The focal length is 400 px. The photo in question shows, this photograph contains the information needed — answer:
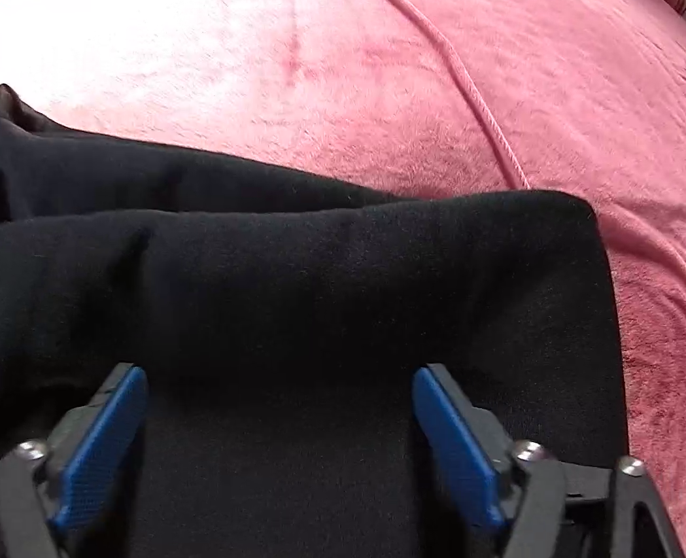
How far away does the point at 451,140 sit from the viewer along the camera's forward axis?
0.582 feet

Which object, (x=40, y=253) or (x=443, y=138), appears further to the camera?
(x=443, y=138)

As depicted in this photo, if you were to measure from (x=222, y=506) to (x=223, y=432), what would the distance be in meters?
0.024

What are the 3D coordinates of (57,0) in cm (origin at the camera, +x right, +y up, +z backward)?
(-23.6, 24.0, -22.1)

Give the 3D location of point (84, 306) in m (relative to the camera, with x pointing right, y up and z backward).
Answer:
(-0.085, -0.010, -0.114)

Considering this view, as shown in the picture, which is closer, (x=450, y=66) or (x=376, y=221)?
(x=376, y=221)

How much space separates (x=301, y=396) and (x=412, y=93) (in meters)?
0.154

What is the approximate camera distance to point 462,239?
0.132 metres

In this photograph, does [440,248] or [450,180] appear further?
[450,180]

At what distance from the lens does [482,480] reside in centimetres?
7.0

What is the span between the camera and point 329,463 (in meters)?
0.115

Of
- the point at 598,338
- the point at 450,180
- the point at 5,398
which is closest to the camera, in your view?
the point at 5,398

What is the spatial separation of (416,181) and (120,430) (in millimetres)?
141

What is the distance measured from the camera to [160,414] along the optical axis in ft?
0.373

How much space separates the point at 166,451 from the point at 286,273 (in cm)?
6.8

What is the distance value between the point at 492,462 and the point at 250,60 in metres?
0.208

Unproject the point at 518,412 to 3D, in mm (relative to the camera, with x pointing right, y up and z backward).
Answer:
(62, -46, -127)

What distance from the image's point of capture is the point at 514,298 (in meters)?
0.137

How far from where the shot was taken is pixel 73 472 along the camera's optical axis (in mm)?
58

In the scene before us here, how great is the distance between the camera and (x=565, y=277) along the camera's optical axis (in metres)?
0.139

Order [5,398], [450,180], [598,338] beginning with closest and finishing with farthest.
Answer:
1. [5,398]
2. [598,338]
3. [450,180]

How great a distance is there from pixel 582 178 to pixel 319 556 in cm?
20.5

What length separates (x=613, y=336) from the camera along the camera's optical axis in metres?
0.136
